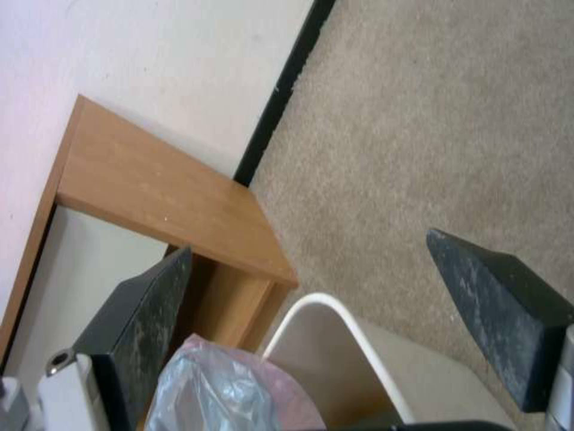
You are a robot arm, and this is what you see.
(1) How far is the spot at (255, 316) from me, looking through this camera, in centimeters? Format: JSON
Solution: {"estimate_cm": 61.6}
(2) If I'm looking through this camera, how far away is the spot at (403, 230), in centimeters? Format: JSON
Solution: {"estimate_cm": 48.4}
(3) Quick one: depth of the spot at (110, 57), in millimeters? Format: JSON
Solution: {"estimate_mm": 606}
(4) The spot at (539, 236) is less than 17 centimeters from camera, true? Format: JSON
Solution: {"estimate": false}
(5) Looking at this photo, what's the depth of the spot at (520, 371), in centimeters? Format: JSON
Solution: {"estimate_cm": 7.7}
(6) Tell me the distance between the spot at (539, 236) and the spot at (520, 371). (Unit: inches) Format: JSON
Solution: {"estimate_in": 14.2}
